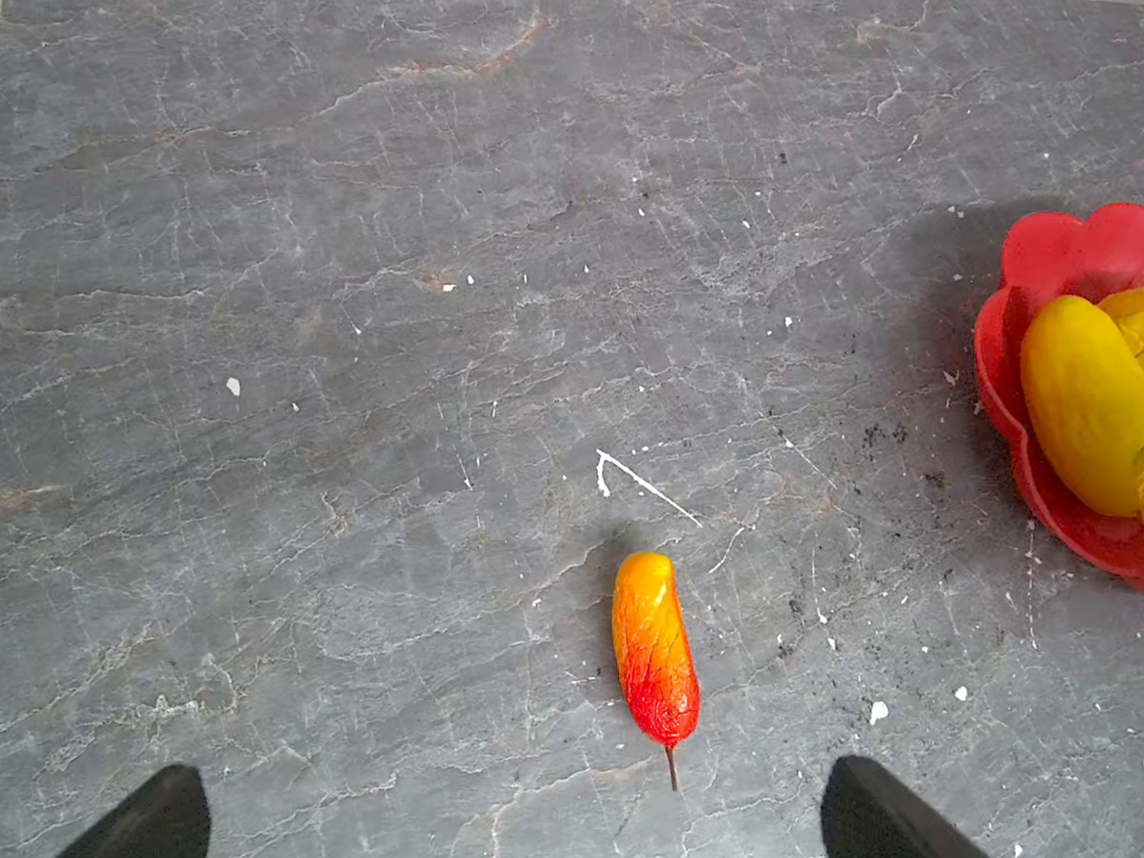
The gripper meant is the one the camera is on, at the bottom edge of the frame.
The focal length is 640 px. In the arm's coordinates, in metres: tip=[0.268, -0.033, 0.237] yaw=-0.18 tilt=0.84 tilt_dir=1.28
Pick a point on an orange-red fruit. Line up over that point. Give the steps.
Orange-red fruit: pixel (649, 620)
Going straight down, the gripper lands at: (452, 745)
Offset right in the picture: about 0.090 m
Offset up in the picture: about 0.051 m
Picture right, in the arm's axes = (cos(yaw), sin(yaw)) = (cos(-0.18), sin(-0.18)) = (0.984, -0.179)
Picture up, in the arm's axes = (-sin(yaw), cos(yaw)) = (0.179, 0.984)
Move = offset right * picture right + offset up * picture up = 0.090 * (0.984, -0.179) + 0.051 * (0.179, 0.984) = (0.098, 0.034) m
Goal = tip + move = (0.268, -0.033) + (0.098, 0.034) = (0.366, 0.001) m
Distance to move = sqrt(0.098^2 + 0.034^2) = 0.104 m
Already lined up (within 0.02 m)? 0.104 >= 0.02, so no
